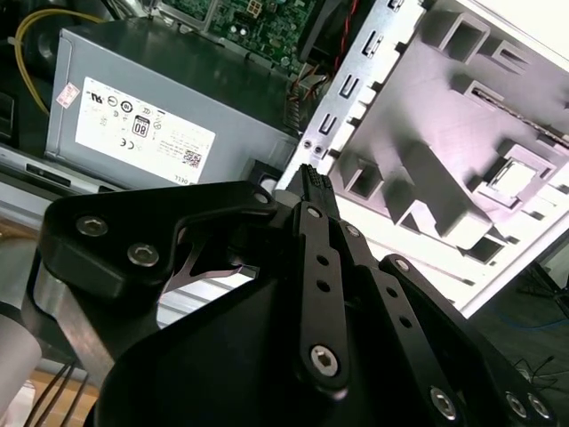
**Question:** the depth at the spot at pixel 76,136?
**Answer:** 0.213 m

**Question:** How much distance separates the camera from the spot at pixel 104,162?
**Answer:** 0.221 m

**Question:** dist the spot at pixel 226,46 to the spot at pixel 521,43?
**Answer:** 0.266 m

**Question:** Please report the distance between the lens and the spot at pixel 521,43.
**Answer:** 0.311 m

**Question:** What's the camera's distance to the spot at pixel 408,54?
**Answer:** 0.323 m

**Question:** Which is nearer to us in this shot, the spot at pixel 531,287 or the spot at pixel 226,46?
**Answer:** The spot at pixel 226,46

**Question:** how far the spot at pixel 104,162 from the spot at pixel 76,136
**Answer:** 0.021 m

